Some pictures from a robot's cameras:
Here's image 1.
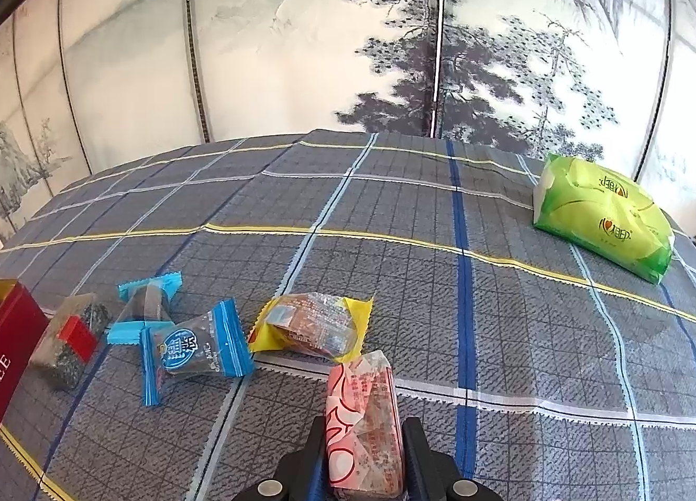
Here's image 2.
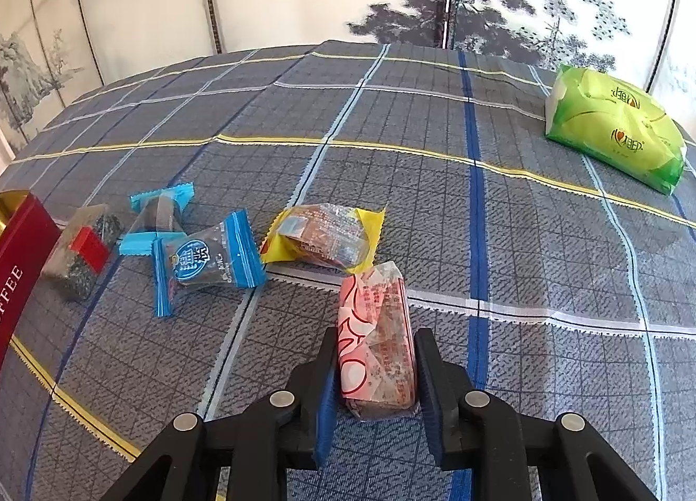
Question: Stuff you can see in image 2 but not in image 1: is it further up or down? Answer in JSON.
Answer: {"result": "down"}

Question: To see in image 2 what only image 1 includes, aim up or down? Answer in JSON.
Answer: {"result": "up"}

